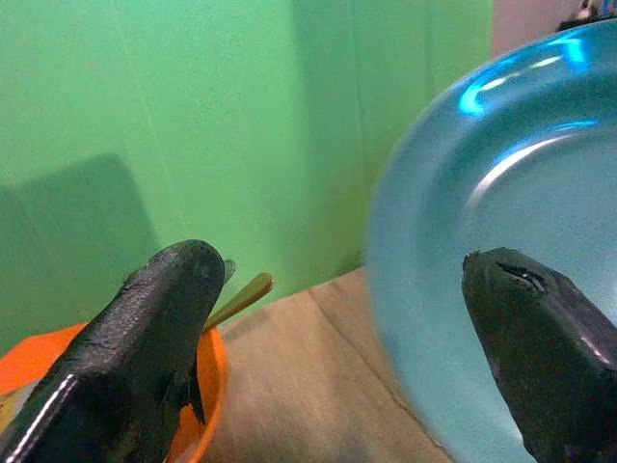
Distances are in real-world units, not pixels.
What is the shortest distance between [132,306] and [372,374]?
28.1 cm

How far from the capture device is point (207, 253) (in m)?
0.094

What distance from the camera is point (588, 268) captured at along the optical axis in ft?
0.551

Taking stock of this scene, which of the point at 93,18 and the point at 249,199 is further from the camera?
the point at 249,199

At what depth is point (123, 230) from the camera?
344 millimetres

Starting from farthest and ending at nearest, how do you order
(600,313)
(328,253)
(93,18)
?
1. (328,253)
2. (93,18)
3. (600,313)

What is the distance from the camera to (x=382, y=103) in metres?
0.404

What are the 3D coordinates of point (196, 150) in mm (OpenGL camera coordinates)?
(-103, 70, -347)

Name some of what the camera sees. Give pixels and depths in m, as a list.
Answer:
- plate (502, 193): 0.190 m

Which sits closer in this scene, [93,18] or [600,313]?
[600,313]

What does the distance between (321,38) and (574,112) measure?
0.234 m

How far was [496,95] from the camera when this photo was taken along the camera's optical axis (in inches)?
7.68

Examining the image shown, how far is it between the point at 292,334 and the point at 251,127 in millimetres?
196

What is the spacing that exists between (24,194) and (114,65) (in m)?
0.121

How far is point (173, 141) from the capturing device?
337 mm

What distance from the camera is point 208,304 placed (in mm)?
92

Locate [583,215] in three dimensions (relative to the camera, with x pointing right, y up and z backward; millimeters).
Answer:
(121, 7, -177)

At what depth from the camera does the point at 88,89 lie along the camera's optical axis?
0.298m
